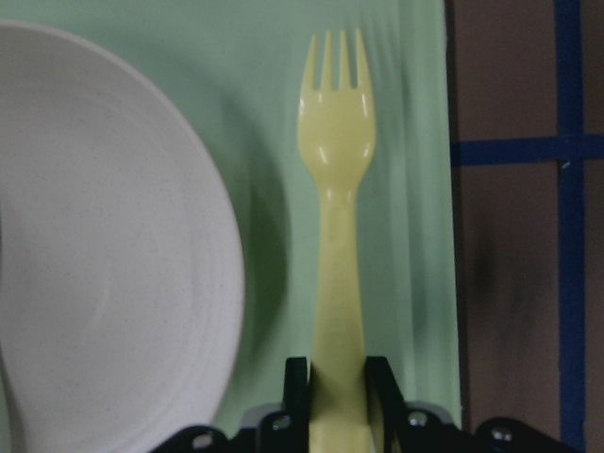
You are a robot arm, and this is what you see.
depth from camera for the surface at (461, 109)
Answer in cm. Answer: That's 17.2 centimeters.
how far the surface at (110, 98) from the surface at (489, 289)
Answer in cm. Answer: Somewhere around 17.1 centimeters.
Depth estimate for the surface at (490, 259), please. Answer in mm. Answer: The depth is 173 millimeters.
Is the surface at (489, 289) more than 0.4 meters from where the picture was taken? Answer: No
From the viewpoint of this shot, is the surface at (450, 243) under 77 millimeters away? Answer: No
